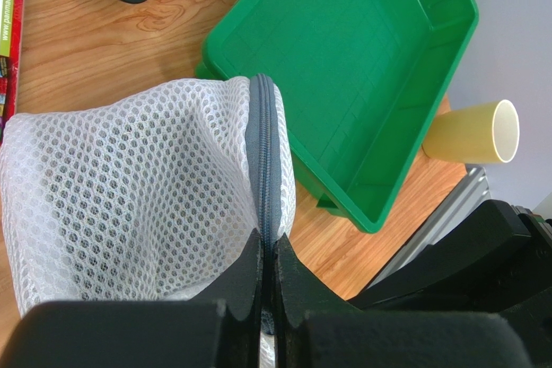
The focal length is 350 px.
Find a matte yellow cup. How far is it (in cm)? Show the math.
Pixel: (472, 134)
Endpoints: (470, 107), (471, 162)
Span in the image = sqrt((471 - 470)**2 + (162 - 107)**2) = 55 px
Real span ~ 7.4 cm
Distance from the camera = focal length * real span / span in the image = 350 * 7.4 / 55 = 47.1 cm
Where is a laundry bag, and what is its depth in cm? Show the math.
Pixel: (145, 179)
Endpoints: (2, 216), (292, 172)
Span in the image = sqrt((292 - 2)**2 + (216 - 172)**2) = 293 px
Real span ~ 12.4 cm
Distance from the camera = focal length * real span / span in the image = 350 * 12.4 / 293 = 14.8 cm
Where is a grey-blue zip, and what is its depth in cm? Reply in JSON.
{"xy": [263, 147], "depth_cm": 14.1}
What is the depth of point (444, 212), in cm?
54.7
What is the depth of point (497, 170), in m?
0.61
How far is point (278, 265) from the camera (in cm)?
10.2
